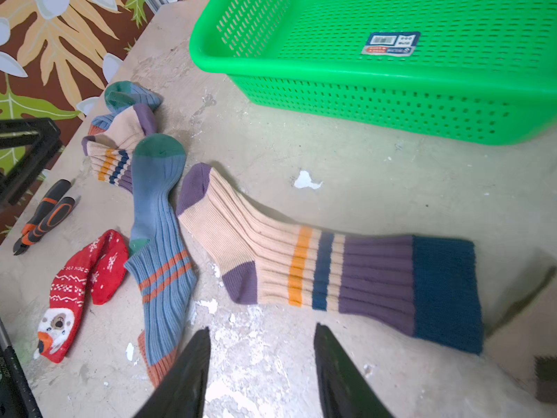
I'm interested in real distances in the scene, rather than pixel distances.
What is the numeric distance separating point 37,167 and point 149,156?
0.13 meters

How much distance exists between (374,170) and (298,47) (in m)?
0.21

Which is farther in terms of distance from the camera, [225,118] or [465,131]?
[225,118]

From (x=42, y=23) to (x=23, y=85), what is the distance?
0.405 feet

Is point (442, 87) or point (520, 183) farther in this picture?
point (520, 183)

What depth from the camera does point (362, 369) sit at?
0.19 metres

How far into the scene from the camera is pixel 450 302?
18.0 cm

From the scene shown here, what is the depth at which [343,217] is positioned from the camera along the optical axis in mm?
237

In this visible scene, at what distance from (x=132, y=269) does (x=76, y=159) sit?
1.130 feet

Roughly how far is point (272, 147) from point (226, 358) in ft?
0.73

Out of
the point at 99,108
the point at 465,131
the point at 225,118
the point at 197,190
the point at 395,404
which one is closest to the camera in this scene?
the point at 395,404

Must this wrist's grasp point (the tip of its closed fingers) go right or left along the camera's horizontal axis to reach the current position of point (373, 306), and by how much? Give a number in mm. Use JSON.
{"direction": "right", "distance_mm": 83}

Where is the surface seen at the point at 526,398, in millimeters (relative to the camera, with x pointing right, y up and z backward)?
(154, -111, -161)

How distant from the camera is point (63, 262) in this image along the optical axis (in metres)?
0.35

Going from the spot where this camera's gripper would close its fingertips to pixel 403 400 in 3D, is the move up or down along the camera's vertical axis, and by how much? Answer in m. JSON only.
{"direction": "down", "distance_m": 0.078}

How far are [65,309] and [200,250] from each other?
0.703 ft

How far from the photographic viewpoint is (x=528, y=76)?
13.1 cm

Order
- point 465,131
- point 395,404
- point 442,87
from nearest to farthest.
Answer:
1. point 442,87
2. point 395,404
3. point 465,131

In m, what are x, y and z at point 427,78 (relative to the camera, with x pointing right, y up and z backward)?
(0.089, 0.073, -0.149)

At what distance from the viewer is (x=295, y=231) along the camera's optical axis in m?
0.24

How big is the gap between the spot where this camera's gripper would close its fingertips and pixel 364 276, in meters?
0.14

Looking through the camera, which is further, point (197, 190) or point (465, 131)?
point (197, 190)

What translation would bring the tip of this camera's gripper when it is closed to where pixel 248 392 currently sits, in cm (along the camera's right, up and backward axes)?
(-2.0, -10.2, -11.3)

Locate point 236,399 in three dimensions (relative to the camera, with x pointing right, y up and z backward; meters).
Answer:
(-0.039, -0.159, -0.209)

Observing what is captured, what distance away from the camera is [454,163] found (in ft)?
0.73

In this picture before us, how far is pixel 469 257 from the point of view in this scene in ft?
0.62

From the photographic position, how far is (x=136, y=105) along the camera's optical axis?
0.38m
